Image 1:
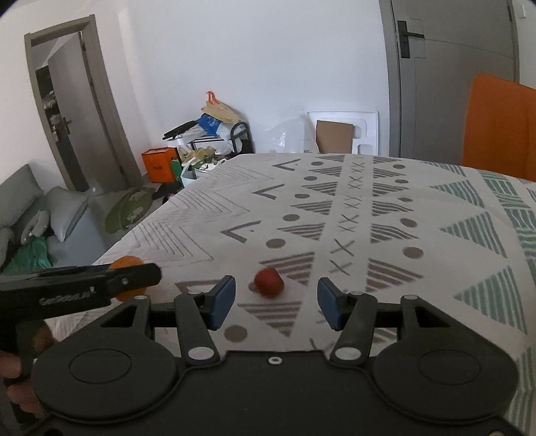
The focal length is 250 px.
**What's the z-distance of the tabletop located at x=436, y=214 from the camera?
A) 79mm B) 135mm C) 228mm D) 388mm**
C) 228mm

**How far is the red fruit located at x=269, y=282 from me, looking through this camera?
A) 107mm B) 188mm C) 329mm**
B) 188mm

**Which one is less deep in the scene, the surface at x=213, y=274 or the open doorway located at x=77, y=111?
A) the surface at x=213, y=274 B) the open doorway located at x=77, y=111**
A) the surface at x=213, y=274

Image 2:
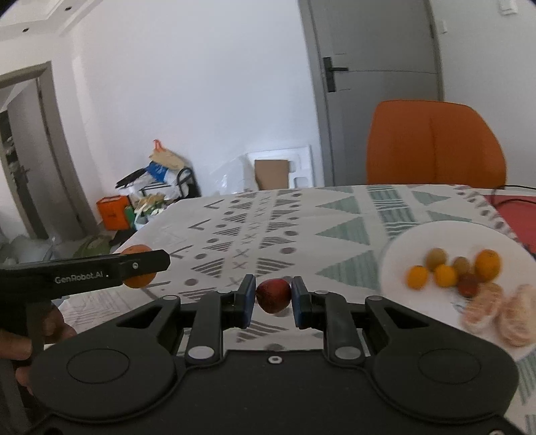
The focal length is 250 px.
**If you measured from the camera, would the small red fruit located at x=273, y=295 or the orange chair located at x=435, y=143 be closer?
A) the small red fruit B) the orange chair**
A) the small red fruit

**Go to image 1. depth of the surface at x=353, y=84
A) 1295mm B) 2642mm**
A) 1295mm

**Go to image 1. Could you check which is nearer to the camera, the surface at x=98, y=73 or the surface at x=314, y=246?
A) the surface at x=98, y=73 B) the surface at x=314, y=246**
B) the surface at x=314, y=246

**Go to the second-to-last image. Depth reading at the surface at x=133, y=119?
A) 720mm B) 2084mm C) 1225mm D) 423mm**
B) 2084mm

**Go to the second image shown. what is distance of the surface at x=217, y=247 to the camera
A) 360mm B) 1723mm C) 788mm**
A) 360mm

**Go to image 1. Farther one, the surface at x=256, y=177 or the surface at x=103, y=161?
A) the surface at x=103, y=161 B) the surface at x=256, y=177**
A) the surface at x=103, y=161

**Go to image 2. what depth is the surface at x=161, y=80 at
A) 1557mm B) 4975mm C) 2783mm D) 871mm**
A) 1557mm

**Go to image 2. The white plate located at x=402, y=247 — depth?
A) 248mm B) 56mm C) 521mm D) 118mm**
A) 248mm

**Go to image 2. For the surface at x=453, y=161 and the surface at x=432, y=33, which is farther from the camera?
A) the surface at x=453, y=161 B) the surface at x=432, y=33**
B) the surface at x=432, y=33

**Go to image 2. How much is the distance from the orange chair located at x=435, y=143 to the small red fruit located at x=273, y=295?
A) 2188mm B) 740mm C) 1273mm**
B) 740mm

